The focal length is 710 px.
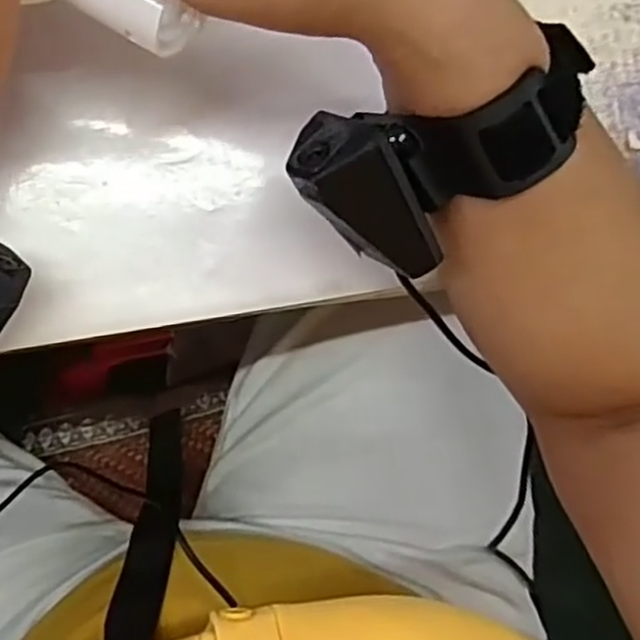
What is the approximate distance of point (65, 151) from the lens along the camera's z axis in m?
0.29

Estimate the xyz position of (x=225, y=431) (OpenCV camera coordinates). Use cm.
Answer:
(-7.0, 7.6, 51.6)

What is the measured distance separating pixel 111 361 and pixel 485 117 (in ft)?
2.27

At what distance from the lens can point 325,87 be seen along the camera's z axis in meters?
0.32

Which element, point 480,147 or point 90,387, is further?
point 90,387

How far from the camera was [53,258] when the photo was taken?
28.8cm

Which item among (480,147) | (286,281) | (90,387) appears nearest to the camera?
(480,147)

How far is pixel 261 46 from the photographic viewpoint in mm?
306

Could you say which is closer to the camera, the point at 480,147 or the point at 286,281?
the point at 480,147

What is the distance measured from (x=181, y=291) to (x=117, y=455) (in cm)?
28.1

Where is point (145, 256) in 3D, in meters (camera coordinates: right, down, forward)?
(-0.076, -0.028, 0.299)

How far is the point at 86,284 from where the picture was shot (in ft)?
0.96

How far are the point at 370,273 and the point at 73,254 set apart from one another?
0.420 feet

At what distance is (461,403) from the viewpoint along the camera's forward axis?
43.1 centimetres

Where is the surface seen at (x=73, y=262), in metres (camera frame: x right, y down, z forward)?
(-0.105, -0.024, 0.290)

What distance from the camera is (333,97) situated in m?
0.32

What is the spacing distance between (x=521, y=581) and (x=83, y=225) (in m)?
0.36

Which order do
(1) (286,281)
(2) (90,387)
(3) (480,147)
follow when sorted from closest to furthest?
1. (3) (480,147)
2. (1) (286,281)
3. (2) (90,387)

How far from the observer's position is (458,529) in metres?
0.45

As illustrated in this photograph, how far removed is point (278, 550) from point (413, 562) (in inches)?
3.21

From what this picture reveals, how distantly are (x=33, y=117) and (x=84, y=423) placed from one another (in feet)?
1.04

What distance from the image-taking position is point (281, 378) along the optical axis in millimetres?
475
